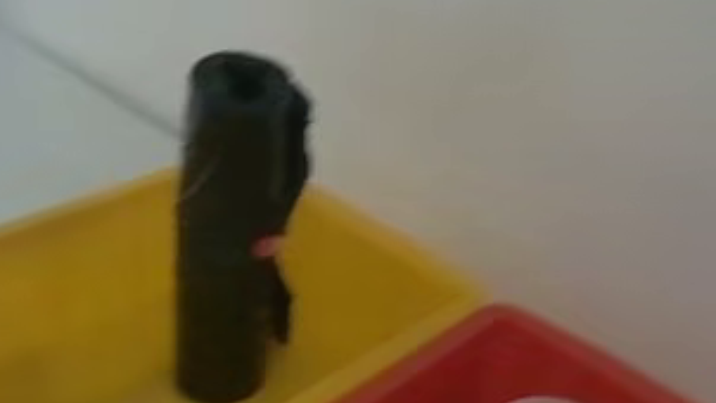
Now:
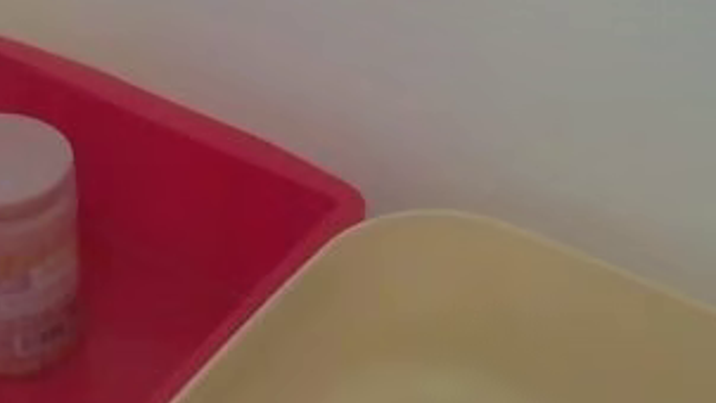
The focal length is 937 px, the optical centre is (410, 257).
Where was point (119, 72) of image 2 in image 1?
[574, 330]
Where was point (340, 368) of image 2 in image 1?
out of view
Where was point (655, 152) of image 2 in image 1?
out of view
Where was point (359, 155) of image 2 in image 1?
out of view
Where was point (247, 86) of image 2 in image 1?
[707, 367]
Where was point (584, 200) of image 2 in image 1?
out of view
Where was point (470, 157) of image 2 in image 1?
out of view
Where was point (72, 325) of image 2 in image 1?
out of view
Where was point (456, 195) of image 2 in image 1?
out of view
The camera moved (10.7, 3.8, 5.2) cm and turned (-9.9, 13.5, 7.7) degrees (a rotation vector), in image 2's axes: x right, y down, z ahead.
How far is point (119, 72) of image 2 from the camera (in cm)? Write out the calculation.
Same point in image 1: (574, 330)
Lens distortion: small
Corrected for the turn = (574, 330) rotated by (9.9, -13.5, -7.7) degrees = (349, 160)
Parallax in x = 349 - 119 = 230 px
Pixels from centre = 349 - 410 = -61 px
Depth = (focal length * move right - pixels from centre * move ahead) / parallax = (937 * 10.7 - (-61) * 5.2) / 230 = (10025.9 - (-317.2)) / 230 = 10343.1 / 230 = 45.0 cm
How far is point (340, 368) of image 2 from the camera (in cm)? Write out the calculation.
Same point in image 1: out of view, so can't triangulate
Estimated depth: about 33.5 cm
